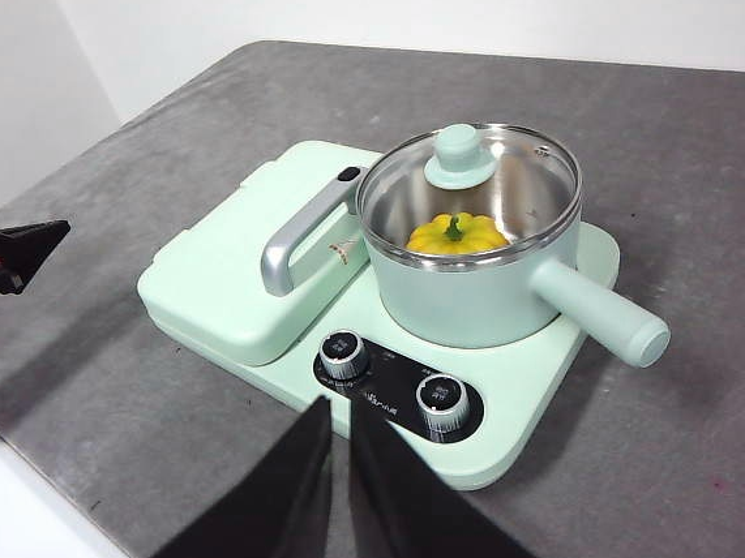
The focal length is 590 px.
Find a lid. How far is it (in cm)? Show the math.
Pixel: (508, 174)
Opposite edges: (360, 215), (579, 176)
Apparent size = √((579 − 360)² + (215 − 176)²) = 222 px
True size ≈ 15.3 cm
Distance = focal length × true size / apparent size = 590 × 15.3 / 222 = 40.7 cm
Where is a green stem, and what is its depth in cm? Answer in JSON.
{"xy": [453, 232], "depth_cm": 43.9}
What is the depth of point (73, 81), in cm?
152.4
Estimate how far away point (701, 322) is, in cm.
46.1
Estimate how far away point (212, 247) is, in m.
0.532
